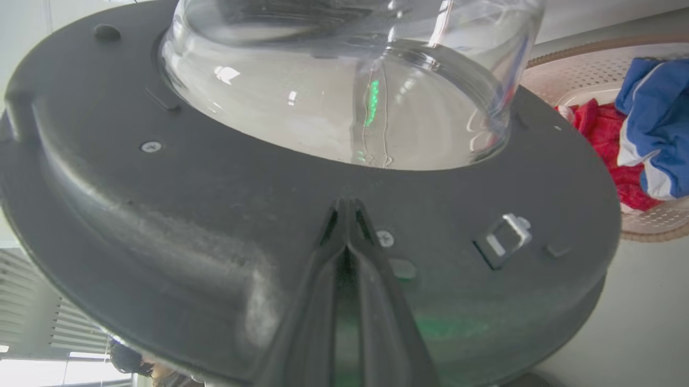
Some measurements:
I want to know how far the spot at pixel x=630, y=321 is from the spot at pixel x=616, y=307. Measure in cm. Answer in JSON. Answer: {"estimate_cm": 2.6}
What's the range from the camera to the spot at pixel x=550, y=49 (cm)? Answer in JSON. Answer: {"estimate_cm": 41.2}
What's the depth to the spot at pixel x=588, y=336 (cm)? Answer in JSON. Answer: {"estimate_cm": 46.1}
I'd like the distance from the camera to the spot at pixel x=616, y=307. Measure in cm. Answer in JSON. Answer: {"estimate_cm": 42.6}
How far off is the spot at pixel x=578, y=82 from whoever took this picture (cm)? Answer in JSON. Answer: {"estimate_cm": 40.0}
